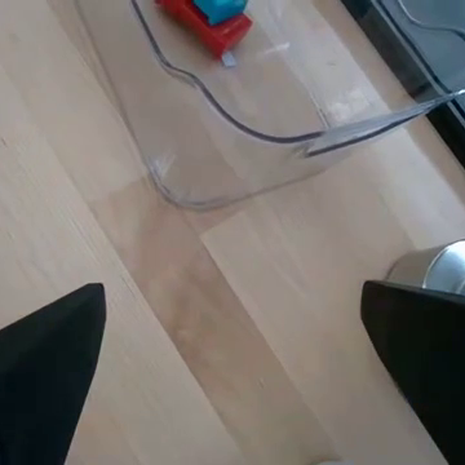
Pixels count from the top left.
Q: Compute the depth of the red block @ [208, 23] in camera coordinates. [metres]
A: roughly 0.279 metres
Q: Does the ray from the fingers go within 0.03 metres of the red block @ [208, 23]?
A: no
